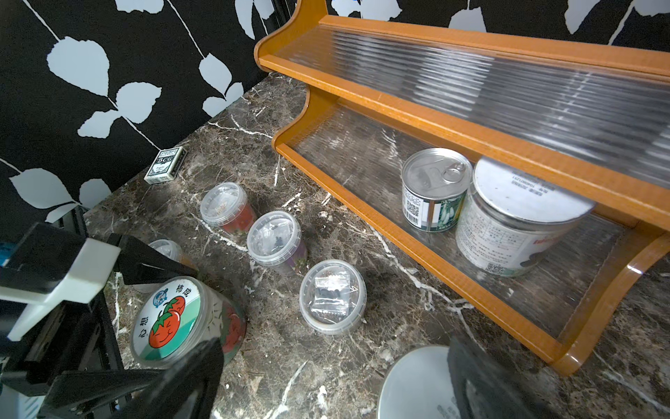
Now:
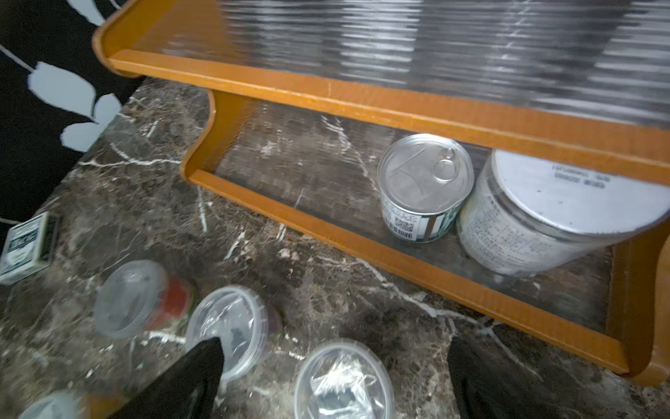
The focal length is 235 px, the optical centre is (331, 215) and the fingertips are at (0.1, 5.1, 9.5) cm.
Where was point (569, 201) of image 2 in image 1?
[513, 197]
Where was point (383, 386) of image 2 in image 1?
[360, 295]
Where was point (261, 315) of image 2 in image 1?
[297, 234]
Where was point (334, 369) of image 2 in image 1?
[333, 275]
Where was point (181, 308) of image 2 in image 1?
[246, 225]
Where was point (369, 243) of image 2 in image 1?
[386, 220]
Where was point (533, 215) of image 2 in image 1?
[486, 201]
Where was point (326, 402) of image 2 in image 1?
[321, 292]
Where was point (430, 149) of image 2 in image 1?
[446, 160]
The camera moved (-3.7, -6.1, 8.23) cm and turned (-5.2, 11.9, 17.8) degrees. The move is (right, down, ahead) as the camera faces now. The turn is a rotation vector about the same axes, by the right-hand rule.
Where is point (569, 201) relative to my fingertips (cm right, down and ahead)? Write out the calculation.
Same point in image 1: (513, 197)
Lens distortion: small
With the camera's turn undone = (513, 197) rotated by (5.2, -11.9, -17.8) degrees = (433, 137)
Disparity in x = 433 − 569 = -136 px
Pixels from centre = 433 − 331 = 102 px
Depth = (focal length × move right − pixels from centre × move ahead) / disparity = (235 × (-3.7) − 102 × 8.23) / (-136) = (-869.5 − 839.46) / (-136) = -1708.96 / (-136) = 12.6 cm
Right of the camera = (x − centre x) × depth / focal length = (569 − 331) × 12.6 / 235 = 12.8 cm
Down from the camera = (y − centre y) × depth / focal length = (201 − 215) × 12.6 / 235 = -0.8 cm
From the fingertips = (right, down, depth) − fingertips = (12.8, -0.8, 12.6) − (0.1, 5.1, 9.5) = (12.7, -5.9, 3.1) cm
Between the fingers? no
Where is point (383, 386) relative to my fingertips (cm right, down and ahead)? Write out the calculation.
Same point in image 1: (360, 295)
Lens distortion: small
With the camera's turn undone = (360, 295) rotated by (5.2, -11.9, -17.8) degrees = (331, 266)
Disparity in y = 266 − 386 = -120 px
Pixels from centre = 266 − 215 = 51 px
Depth = (focal length × move down − pixels from centre × move ahead) / disparity = (235 × (-6.1) − 51 × 8.23) / (-120) = (-1433.5 − 419.73) / (-120) = -1853.23 / (-120) = 15.4 cm
Right of the camera ≈ 3.4 cm
Down from the camera ≈ 10.4 cm
From the fingertips = (right, down, depth) − fingertips = (3.4, 10.4, 15.4) − (0.1, 5.1, 9.5) = (3.3, 5.3, 5.9) cm
Between the fingers? no
